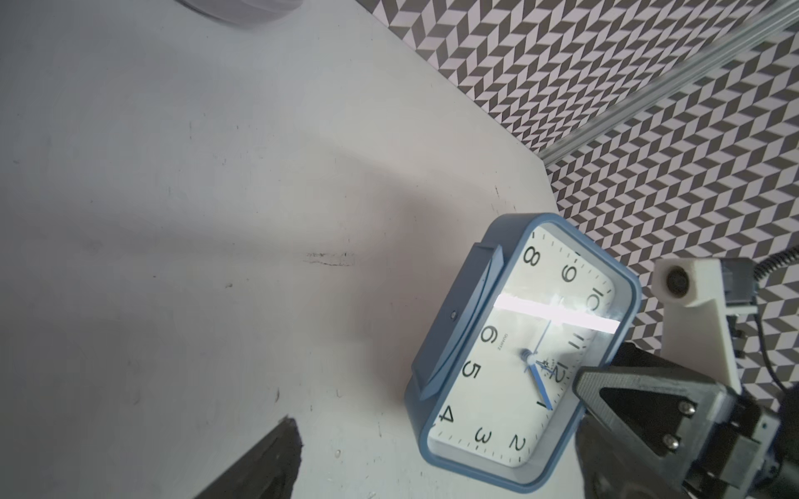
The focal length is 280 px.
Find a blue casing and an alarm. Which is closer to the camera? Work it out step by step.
Blue casing: at (484, 272), depth ~ 15.7 cm
Alarm: at (542, 302), depth ~ 18.0 cm
Comparison: 15.7 < 18.0
Closer: blue casing
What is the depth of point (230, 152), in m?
0.18
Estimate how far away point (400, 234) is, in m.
0.27
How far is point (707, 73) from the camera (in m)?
0.56
